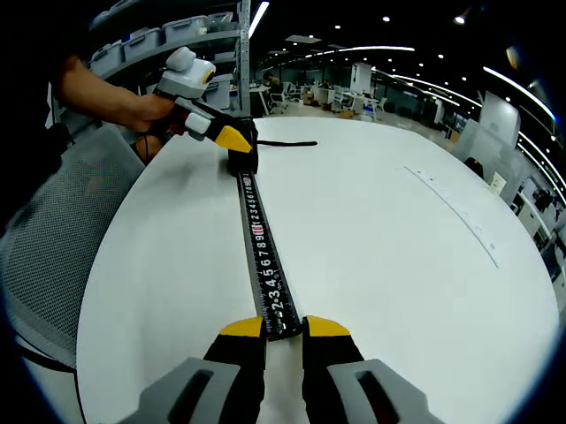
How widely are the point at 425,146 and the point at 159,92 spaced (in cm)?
87.0

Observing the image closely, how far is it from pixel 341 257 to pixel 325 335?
0.100m

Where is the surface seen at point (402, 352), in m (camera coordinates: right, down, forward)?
(0.093, 0.101, 0.102)

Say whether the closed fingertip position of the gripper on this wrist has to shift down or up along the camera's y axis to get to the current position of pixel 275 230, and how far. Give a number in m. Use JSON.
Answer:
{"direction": "up", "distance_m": 0.056}

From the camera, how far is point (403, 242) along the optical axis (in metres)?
0.187

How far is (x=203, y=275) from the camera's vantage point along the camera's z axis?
0.493ft

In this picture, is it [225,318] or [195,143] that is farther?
[195,143]

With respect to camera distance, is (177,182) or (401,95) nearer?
(177,182)

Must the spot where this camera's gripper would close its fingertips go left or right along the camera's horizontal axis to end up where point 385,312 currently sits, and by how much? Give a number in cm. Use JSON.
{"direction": "right", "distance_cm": 8.0}

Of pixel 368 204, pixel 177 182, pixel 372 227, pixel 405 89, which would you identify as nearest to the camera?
pixel 372 227

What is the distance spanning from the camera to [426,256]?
0.171 meters

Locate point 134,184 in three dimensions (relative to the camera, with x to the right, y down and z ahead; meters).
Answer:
(-0.293, -0.081, 0.269)

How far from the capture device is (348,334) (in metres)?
0.079

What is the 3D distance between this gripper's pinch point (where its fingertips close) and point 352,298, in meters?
0.054

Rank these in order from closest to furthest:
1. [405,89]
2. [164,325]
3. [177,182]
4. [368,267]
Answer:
[164,325] → [368,267] → [177,182] → [405,89]

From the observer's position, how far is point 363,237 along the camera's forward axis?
0.626 feet

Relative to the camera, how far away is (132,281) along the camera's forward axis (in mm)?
134

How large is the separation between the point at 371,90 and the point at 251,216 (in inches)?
241.69

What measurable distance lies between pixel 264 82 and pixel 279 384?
4.723 meters

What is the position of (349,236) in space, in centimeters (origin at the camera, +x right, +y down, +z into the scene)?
(6.8, 1.1, 19.1)

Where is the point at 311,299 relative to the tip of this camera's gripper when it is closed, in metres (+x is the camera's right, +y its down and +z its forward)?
(0.017, -0.003, 0.015)

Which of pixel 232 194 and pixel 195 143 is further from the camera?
pixel 195 143

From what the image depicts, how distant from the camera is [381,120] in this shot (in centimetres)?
361.0

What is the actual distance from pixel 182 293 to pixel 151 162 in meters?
0.379

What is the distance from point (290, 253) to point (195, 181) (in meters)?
0.196

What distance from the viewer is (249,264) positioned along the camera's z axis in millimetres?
161

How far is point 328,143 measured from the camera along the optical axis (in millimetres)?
400
